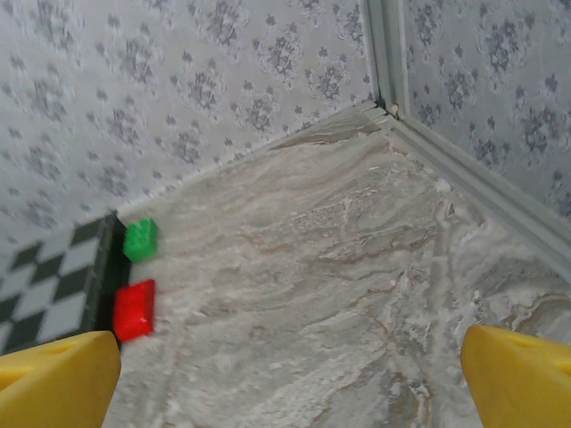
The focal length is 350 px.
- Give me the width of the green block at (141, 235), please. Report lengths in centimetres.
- 3.6 centimeters.
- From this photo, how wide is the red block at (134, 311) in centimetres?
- 3.7 centimeters.
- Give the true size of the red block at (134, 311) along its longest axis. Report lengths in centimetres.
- 5.5 centimeters.
